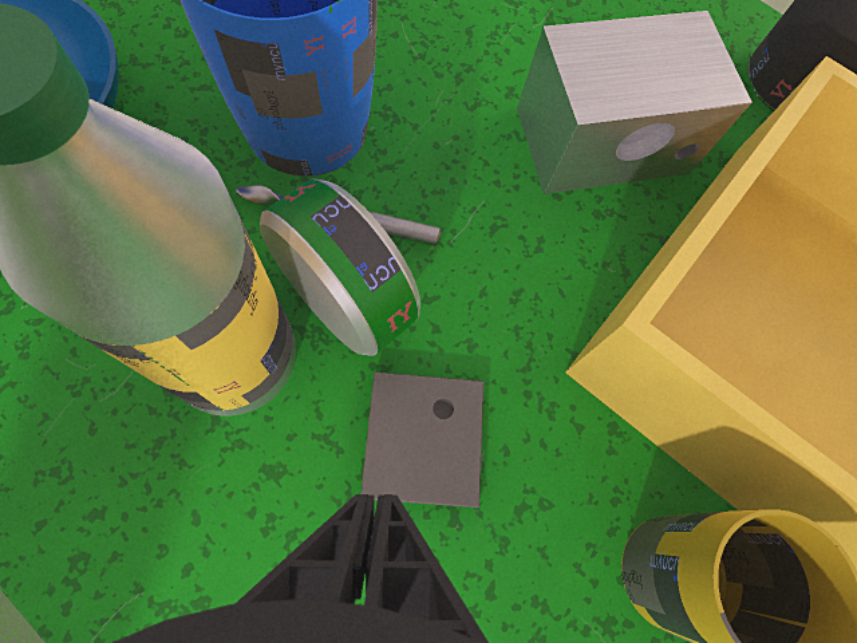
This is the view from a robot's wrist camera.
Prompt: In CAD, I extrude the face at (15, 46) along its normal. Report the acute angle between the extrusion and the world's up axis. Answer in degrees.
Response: 0 deg

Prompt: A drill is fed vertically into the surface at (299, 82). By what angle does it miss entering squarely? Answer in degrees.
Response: 88 deg

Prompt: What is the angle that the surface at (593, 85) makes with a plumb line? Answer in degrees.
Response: 90 deg

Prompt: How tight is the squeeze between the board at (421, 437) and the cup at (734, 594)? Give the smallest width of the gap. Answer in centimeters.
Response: 8 centimetres

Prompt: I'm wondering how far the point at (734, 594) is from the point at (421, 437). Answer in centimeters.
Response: 17 centimetres

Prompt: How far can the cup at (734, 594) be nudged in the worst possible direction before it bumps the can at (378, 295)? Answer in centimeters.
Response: 15 centimetres

